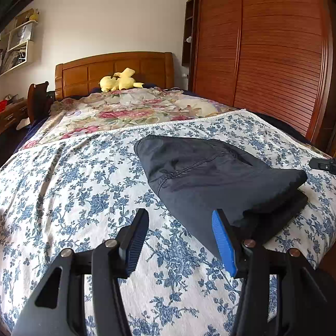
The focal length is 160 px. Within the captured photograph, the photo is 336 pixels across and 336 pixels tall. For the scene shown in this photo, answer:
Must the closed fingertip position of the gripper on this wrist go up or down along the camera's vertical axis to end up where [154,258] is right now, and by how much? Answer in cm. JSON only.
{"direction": "down", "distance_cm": 9.9}

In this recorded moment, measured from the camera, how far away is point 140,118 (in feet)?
2.74

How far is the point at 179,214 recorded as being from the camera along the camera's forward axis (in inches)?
9.24

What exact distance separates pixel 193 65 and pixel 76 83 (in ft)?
4.32

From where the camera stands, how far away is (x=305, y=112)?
57.2cm

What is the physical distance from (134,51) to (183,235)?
2041 mm

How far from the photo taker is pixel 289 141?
0.54m

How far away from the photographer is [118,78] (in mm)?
1459

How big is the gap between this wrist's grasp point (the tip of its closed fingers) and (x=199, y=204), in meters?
0.10

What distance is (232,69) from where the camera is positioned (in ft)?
3.28

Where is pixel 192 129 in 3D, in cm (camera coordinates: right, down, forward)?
(10.3, -16.6, 66.6)

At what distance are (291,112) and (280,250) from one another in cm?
83.5

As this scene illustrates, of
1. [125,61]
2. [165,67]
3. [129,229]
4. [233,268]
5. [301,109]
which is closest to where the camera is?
[233,268]

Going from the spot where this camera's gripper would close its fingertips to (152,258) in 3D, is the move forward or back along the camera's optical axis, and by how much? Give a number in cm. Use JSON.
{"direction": "forward", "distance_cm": 8.3}

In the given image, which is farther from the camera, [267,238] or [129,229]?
[267,238]

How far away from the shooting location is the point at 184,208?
0.762ft

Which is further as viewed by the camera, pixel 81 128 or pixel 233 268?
pixel 81 128

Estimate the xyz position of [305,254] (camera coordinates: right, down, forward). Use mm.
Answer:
(244, 157, 171)

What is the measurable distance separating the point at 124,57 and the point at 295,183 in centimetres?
197.5

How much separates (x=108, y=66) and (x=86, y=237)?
184.1 centimetres

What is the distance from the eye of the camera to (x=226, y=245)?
2.98 inches

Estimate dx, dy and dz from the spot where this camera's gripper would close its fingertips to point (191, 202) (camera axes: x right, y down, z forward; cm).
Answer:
(2.4, 1.5, 10.2)

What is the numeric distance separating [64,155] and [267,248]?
0.63m

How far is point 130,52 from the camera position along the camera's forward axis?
1.50 metres

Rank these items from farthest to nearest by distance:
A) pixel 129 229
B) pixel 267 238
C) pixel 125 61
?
pixel 125 61, pixel 267 238, pixel 129 229

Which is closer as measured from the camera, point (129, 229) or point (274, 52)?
point (129, 229)

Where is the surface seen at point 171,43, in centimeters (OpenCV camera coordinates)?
(0.8, -162.3, 160.1)
